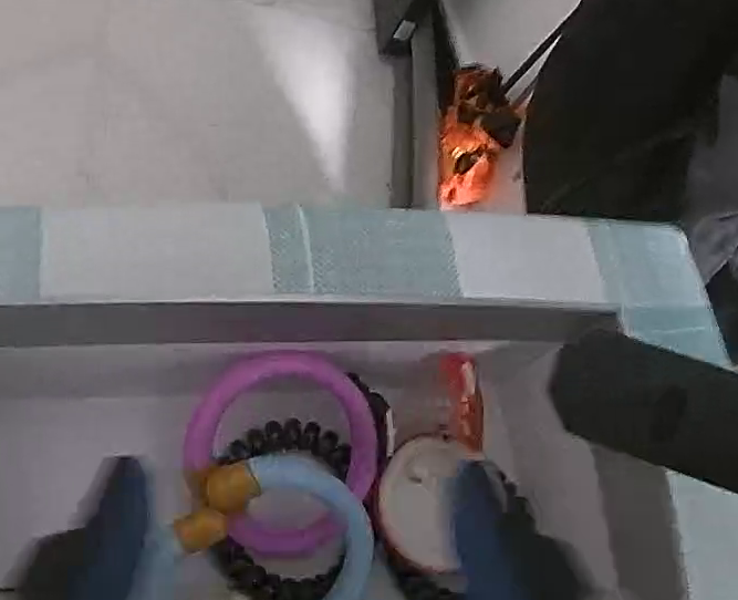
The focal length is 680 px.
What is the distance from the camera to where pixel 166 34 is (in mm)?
809

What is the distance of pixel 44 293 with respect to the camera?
17.6 cm

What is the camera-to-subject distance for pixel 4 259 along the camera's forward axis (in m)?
0.175

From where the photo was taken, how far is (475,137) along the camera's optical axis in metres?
0.750

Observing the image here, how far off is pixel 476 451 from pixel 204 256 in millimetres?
103

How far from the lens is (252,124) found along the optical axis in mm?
800

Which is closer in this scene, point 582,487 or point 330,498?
point 330,498

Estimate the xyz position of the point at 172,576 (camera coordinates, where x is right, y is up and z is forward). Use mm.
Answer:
(-46, -67, 150)

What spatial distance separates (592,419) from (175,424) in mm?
112

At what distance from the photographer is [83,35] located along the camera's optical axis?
75.5 cm

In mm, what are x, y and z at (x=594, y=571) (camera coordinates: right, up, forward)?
(68, -78, 181)

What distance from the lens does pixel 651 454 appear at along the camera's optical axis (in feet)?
0.339

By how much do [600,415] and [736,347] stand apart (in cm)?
32.4

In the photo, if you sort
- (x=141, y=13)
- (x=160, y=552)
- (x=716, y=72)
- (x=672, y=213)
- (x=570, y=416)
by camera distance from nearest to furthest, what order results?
(x=570, y=416)
(x=160, y=552)
(x=716, y=72)
(x=672, y=213)
(x=141, y=13)

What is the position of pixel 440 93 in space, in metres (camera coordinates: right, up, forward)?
(0.095, 0.263, 0.844)

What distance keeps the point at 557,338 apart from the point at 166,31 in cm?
78.1

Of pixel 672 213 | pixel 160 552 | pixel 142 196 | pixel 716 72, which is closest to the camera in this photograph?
pixel 160 552

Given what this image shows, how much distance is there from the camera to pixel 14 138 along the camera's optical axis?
65.6cm

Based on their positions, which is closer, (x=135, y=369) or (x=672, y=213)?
(x=135, y=369)

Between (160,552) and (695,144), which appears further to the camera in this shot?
(695,144)

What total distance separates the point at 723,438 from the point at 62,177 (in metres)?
0.698

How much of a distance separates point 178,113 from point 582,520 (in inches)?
27.65

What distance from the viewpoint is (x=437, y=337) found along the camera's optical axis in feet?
0.572
